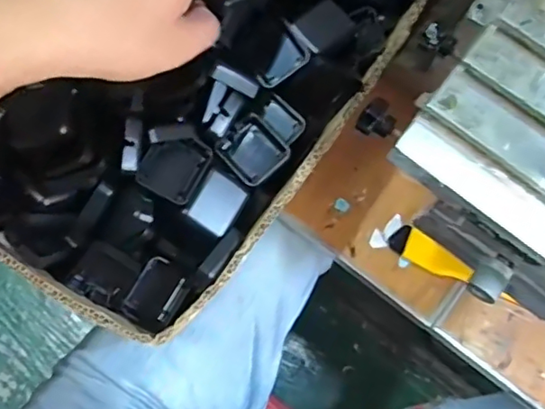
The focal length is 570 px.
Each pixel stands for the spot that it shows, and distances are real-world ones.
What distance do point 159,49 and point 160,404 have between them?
0.330 metres

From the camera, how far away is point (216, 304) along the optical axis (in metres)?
0.523

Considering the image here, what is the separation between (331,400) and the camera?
1130 mm

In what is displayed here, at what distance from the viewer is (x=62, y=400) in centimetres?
50.9

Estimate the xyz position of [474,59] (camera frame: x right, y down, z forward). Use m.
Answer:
(0.111, -0.080, 0.316)

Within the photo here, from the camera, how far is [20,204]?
369 millimetres

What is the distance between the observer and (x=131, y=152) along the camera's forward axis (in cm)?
34.7

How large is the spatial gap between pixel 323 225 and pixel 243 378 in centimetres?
16.8

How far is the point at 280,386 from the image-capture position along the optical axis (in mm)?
1121

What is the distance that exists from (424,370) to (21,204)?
934 millimetres

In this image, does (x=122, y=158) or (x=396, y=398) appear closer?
(x=122, y=158)

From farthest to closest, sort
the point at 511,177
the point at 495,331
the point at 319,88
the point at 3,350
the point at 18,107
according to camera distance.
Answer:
the point at 3,350, the point at 495,331, the point at 319,88, the point at 18,107, the point at 511,177

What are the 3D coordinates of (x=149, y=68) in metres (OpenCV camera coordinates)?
(-0.071, -0.079, 0.321)

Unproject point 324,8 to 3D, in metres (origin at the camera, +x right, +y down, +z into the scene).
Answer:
(0.038, -0.142, 0.407)

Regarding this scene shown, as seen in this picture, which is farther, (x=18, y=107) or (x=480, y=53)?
(x=18, y=107)

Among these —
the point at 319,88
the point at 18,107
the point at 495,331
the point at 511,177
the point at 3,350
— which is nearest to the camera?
the point at 511,177

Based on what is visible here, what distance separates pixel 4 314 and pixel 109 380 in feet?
2.380

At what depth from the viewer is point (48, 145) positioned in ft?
1.190

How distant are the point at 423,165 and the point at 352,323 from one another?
2.900 feet

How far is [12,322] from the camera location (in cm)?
111.0

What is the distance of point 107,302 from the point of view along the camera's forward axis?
0.388 metres

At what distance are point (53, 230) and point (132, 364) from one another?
0.601 feet

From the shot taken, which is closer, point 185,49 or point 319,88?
point 185,49
